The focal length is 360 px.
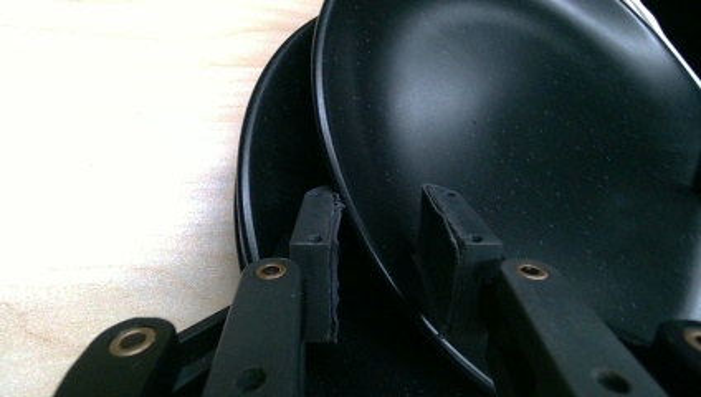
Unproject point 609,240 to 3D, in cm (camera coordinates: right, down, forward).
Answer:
(11.2, 1.8, 15.4)

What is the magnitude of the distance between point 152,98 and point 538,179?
16.5 cm

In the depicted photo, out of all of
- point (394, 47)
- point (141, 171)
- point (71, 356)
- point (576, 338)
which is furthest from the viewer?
point (394, 47)

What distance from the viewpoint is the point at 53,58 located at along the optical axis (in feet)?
0.426

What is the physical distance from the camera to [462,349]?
0.293ft

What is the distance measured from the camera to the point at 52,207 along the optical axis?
109 millimetres

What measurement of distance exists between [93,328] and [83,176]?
0.049 m

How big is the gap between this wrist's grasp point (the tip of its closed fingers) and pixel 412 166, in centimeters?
2.7

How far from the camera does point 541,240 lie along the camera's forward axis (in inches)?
5.60

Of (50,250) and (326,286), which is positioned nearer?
(326,286)

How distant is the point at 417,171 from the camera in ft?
0.421

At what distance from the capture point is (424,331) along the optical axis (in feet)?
0.286

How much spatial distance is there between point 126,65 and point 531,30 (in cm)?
19.4

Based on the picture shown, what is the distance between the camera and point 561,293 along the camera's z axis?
6.2 cm

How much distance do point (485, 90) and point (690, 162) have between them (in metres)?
0.118

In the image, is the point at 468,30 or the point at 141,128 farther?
the point at 468,30

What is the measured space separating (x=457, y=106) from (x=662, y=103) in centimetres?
12.5

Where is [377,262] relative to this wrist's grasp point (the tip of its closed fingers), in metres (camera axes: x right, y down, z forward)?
(-0.003, 0.009, -0.023)

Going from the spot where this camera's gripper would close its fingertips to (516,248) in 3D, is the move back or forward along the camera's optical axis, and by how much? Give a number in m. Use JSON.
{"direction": "forward", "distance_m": 0.023}

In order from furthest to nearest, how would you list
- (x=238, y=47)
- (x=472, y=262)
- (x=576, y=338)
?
(x=238, y=47), (x=472, y=262), (x=576, y=338)

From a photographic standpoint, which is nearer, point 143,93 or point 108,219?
point 108,219

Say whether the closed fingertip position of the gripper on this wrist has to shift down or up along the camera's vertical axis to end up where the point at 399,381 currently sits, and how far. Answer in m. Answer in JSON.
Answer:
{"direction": "down", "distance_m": 0.039}

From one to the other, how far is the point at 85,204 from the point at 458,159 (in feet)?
0.438

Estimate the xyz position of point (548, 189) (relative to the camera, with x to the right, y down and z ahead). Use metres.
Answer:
(0.087, -0.004, 0.158)

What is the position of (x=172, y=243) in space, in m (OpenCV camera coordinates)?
(-0.059, 0.015, 0.119)

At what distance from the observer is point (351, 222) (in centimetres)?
9.3

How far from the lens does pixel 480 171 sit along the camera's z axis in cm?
14.9
